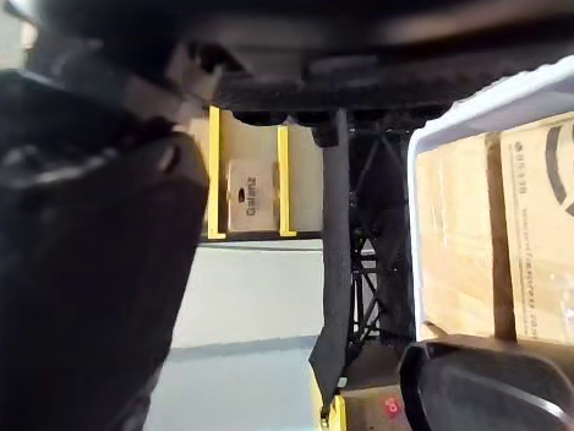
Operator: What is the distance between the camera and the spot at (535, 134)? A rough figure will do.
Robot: ~267 mm
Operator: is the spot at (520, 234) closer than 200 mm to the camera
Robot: no
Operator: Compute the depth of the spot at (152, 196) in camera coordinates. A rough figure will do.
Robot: ~63 mm
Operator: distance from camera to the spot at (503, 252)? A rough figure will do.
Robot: ~317 mm
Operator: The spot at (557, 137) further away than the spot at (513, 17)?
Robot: yes
